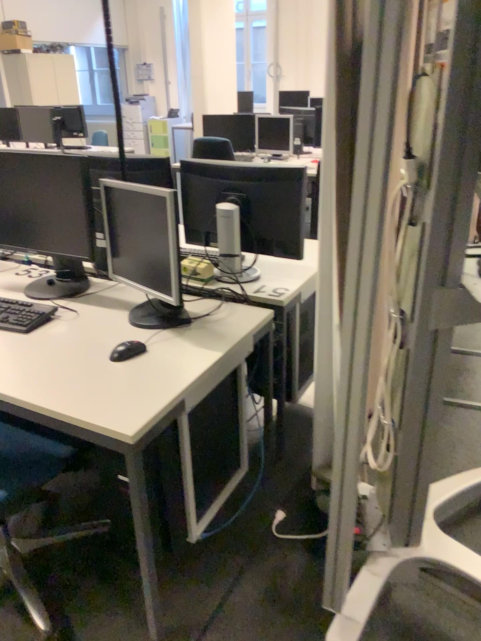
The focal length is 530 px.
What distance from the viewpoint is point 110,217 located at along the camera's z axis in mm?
1806

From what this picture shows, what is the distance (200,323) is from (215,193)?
61 cm

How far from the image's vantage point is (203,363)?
1526 millimetres

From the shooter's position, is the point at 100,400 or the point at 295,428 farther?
the point at 295,428

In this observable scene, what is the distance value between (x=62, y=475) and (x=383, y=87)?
1418 mm

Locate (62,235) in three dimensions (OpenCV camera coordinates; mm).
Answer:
(-635, -281, 1908)

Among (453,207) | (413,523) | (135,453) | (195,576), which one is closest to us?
(453,207)

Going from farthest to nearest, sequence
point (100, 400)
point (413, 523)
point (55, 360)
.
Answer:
1. point (55, 360)
2. point (413, 523)
3. point (100, 400)

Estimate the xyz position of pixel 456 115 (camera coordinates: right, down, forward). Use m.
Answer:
(0.42, -0.39, 1.04)

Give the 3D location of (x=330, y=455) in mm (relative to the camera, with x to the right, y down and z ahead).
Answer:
(326, 508, 1894)

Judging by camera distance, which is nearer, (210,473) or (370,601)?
(370,601)

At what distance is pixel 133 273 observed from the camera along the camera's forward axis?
1.77m

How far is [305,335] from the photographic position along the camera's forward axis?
227cm

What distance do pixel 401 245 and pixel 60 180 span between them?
3.95ft

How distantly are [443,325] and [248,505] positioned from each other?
112 centimetres

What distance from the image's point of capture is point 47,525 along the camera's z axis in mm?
1849

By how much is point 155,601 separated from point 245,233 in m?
1.33

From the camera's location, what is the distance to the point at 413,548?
1.47 m

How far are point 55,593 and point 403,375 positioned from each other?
1.27 meters

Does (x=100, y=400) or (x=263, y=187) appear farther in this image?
(x=263, y=187)

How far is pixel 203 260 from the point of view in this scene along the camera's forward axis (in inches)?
86.5

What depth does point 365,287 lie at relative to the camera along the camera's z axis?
994 mm

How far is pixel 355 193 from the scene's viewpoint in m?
0.95
